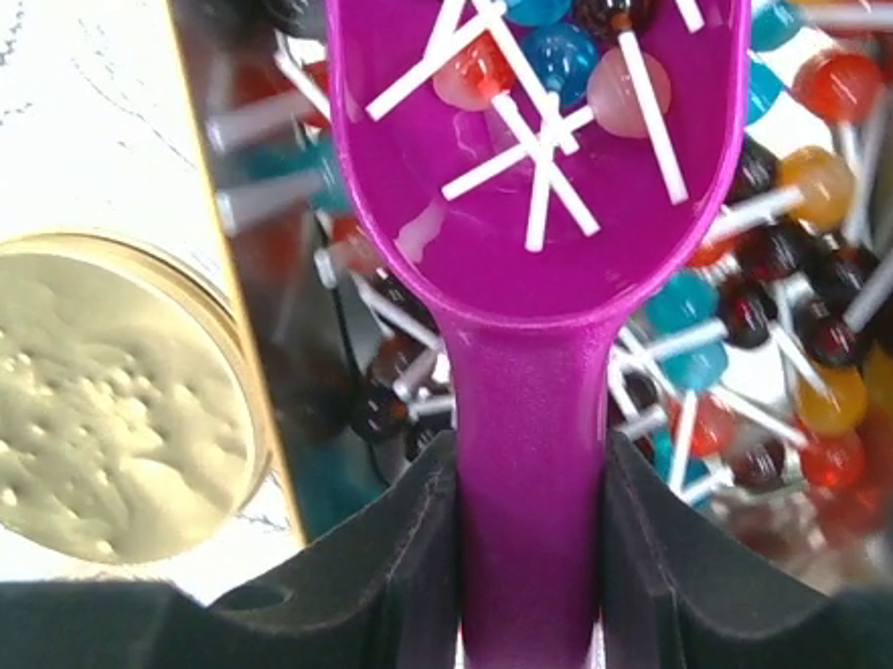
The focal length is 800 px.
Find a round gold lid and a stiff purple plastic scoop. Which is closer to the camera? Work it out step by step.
Round gold lid: at (84, 400), depth: about 18.2 cm
Stiff purple plastic scoop: at (529, 323), depth: about 10.6 cm
Compare the depths: 10.6 < 18.2
Closer: stiff purple plastic scoop
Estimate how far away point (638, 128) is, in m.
0.125
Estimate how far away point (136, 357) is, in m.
0.177
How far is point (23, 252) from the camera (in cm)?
16.9
